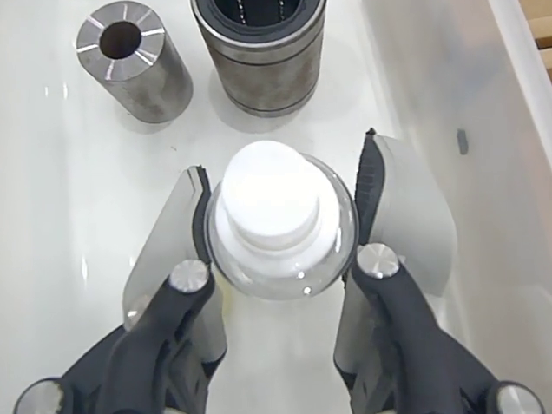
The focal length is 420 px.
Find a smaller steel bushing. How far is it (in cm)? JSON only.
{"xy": [131, 71], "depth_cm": 16.9}
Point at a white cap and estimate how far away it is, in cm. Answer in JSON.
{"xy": [270, 213], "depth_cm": 9.0}
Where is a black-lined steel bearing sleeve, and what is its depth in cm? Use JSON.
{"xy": [263, 33], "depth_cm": 14.9}
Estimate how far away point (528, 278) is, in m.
0.129
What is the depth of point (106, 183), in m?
0.210
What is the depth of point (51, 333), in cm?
19.0
